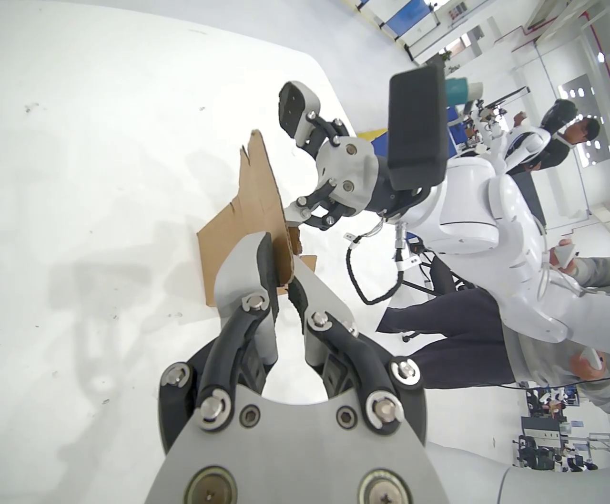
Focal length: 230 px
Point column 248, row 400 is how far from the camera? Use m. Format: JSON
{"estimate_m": 0.061}

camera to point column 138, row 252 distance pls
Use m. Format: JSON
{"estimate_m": 0.206}

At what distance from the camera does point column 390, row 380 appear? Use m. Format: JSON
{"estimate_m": 0.069}

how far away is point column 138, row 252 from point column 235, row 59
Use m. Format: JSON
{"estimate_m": 0.359}

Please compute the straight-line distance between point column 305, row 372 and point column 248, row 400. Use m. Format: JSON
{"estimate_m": 0.266}

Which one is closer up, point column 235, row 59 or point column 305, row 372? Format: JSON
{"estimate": "point column 305, row 372"}

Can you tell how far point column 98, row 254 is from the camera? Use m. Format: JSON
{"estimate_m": 0.186}

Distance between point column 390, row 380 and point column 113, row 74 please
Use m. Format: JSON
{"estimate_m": 0.359}

